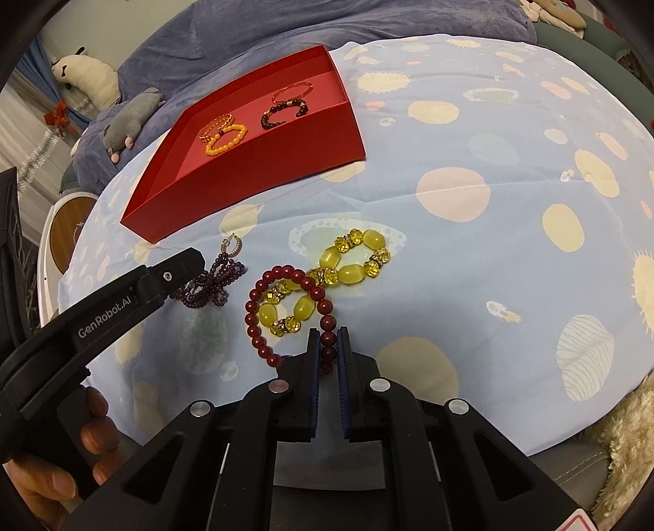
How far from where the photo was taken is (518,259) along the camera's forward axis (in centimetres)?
11.0

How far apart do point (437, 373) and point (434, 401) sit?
0.013m

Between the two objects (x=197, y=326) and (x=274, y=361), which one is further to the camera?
(x=197, y=326)

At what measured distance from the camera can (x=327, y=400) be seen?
116mm

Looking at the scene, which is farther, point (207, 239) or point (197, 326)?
point (207, 239)

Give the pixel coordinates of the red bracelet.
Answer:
(286,309)

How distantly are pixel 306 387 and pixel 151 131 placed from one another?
121.2 cm

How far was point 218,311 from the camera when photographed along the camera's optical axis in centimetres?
16.1

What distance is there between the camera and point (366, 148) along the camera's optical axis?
0.179 meters

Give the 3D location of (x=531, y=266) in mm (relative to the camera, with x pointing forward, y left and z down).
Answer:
(106, -111, -5)

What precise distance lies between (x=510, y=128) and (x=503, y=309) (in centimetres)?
16.1

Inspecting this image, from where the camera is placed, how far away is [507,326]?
0.329 feet

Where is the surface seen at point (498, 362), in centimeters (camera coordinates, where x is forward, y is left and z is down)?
(9.6, -8.1, 4.2)

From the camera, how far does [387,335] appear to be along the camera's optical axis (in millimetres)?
120

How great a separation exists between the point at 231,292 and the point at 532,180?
22.3 centimetres

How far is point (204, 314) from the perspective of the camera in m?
0.164

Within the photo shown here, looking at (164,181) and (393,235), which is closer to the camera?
(393,235)

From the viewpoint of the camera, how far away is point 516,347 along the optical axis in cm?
9.5
